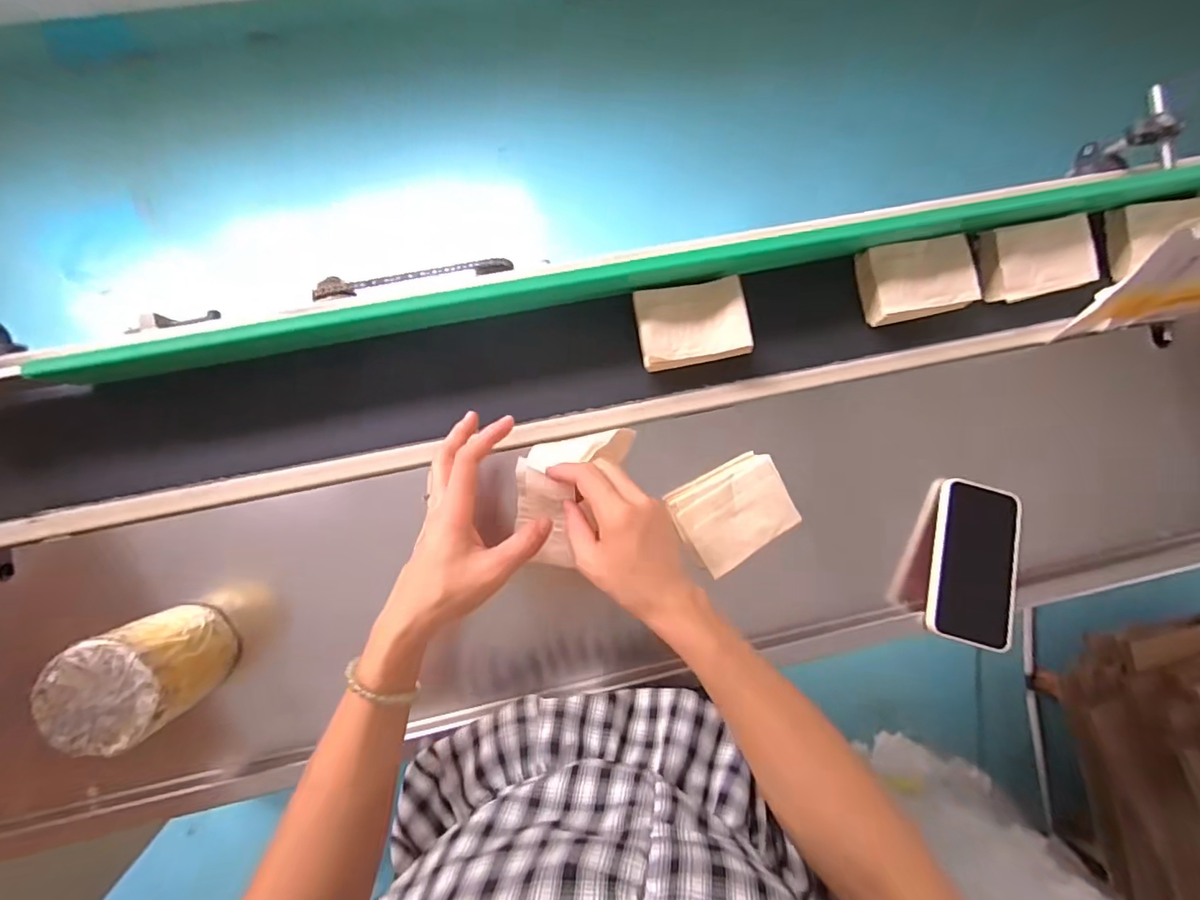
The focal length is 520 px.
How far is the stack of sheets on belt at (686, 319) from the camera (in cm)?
48.8
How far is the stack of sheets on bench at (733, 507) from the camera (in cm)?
49.4
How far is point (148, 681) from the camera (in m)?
0.375
